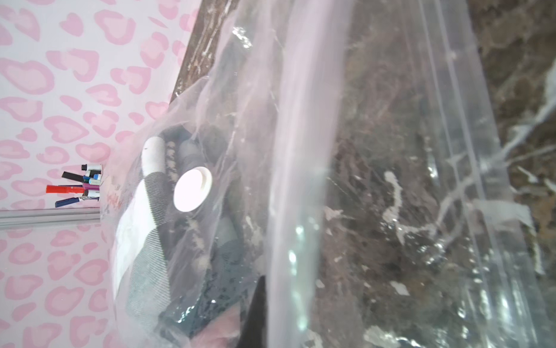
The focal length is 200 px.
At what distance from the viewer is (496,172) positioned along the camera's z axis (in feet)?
0.377

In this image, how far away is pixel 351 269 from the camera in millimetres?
166

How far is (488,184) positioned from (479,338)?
0.081 meters

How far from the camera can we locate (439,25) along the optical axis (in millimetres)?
136

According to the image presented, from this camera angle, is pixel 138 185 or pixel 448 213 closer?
pixel 448 213

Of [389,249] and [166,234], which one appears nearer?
[389,249]

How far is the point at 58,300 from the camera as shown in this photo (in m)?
0.489

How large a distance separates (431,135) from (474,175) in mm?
31

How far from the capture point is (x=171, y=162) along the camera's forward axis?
0.929 feet

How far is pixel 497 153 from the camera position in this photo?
11.5cm

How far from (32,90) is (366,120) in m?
0.622

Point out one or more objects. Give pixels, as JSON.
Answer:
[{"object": "round white valve cap", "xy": [193, 189]}]

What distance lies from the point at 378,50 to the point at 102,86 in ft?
1.831

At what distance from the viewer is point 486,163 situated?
118mm

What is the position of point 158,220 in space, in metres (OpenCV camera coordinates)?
(-0.139, 0.050, 0.227)

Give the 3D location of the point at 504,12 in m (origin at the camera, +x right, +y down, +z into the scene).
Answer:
(0.126, -0.084, 0.116)

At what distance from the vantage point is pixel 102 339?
0.493m

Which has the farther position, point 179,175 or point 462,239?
point 179,175
